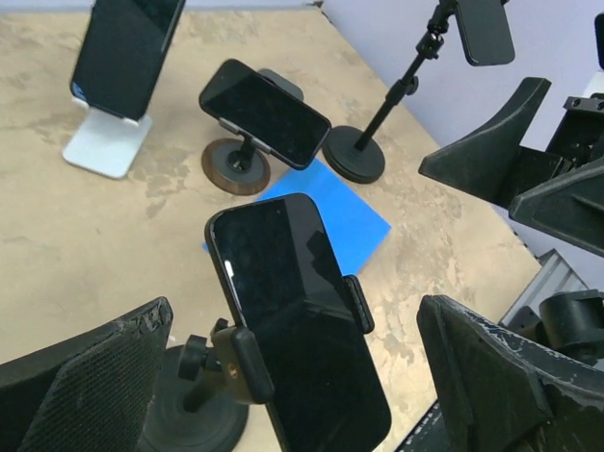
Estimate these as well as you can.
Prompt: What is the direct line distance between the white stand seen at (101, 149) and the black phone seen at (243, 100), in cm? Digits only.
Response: 17.0

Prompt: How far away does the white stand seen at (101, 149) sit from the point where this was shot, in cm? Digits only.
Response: 46.8

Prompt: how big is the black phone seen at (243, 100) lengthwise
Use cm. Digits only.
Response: 14.8

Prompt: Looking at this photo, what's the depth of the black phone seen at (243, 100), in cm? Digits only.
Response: 48.4

